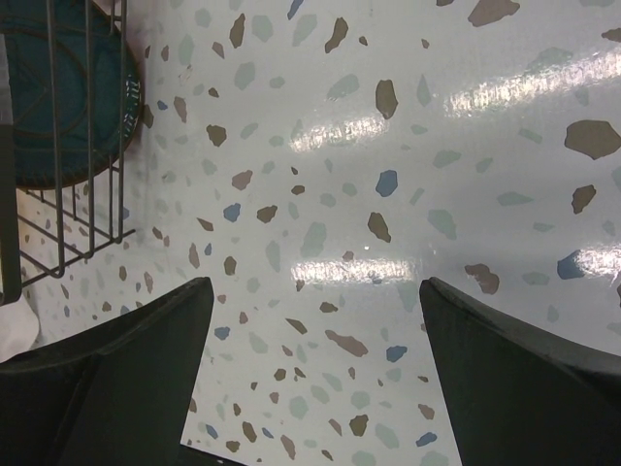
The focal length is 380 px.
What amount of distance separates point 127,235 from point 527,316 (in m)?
0.32

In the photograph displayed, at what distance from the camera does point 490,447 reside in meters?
0.09

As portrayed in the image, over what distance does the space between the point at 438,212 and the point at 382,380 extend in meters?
0.11

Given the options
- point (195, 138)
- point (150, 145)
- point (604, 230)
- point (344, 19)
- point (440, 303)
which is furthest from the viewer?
point (150, 145)

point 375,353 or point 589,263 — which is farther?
point 375,353

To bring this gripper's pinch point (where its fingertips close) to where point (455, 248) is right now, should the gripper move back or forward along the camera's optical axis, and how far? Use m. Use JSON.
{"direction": "forward", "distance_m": 0.055}

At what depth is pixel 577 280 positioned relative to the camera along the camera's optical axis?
17.8 cm

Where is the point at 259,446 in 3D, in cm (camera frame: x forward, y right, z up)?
(31.8, -4.9, -17.4)

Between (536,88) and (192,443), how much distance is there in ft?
1.31

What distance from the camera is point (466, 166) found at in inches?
7.60

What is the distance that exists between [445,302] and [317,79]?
0.528 ft

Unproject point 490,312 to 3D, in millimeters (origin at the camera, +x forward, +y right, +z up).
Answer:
(105, 47, -20)

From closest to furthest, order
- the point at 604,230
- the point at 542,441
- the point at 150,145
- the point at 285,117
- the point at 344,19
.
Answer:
the point at 542,441 → the point at 604,230 → the point at 344,19 → the point at 285,117 → the point at 150,145

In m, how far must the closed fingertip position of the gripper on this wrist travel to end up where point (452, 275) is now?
0.10

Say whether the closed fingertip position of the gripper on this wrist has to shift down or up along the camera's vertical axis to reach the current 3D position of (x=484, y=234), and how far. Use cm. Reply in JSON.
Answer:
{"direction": "up", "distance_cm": 2.0}

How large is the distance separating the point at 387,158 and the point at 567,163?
3.38 inches

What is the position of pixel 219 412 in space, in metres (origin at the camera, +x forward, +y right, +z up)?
(0.336, -0.087, -0.153)

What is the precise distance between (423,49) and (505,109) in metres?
0.05

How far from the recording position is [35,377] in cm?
5.7

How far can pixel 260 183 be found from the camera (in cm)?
26.2

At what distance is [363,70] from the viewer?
21.0cm

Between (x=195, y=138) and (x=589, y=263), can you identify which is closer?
(x=589, y=263)

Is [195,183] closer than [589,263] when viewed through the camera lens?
No

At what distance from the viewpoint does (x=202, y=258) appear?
1.007 feet

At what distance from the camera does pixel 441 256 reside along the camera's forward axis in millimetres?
209

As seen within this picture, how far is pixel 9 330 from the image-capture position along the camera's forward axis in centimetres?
52.5

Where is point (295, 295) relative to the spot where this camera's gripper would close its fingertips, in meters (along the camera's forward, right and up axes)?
(0.117, -0.014, -0.021)
